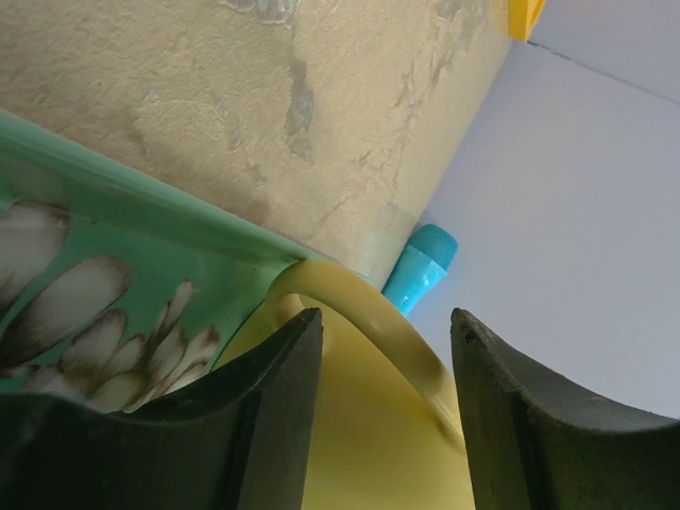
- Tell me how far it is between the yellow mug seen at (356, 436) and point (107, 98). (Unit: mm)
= 101
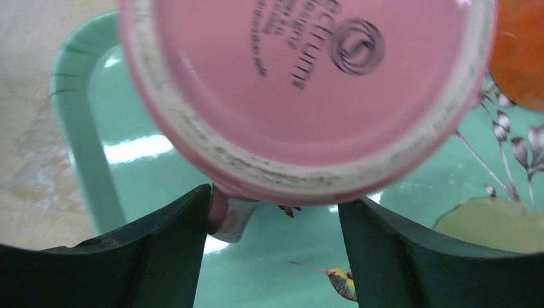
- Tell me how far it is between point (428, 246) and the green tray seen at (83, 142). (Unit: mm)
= 182
